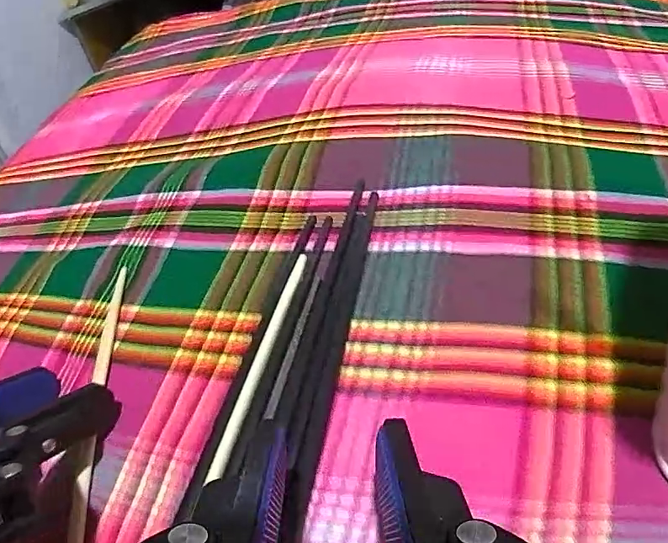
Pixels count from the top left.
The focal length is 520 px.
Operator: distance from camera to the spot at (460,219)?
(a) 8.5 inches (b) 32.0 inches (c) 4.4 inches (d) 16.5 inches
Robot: (a)
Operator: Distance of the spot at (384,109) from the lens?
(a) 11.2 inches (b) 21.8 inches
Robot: (a)
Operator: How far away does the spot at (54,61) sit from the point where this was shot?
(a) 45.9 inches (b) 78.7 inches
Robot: (a)
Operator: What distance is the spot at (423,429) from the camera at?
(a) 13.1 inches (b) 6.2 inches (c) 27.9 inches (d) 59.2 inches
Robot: (b)
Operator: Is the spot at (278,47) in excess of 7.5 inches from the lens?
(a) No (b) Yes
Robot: (b)
